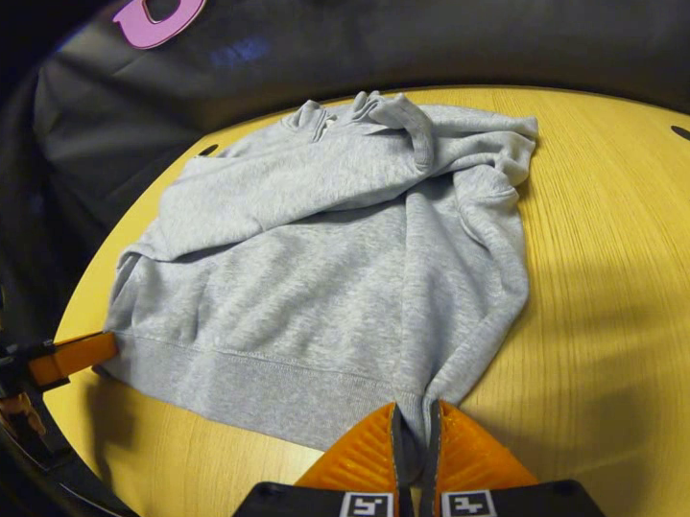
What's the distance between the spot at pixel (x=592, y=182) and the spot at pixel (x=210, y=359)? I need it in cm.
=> 35.7 cm
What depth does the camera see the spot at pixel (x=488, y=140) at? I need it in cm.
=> 21.9 cm
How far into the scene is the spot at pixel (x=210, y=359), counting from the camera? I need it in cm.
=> 19.6 cm
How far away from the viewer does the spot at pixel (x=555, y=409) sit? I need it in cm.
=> 11.2 cm
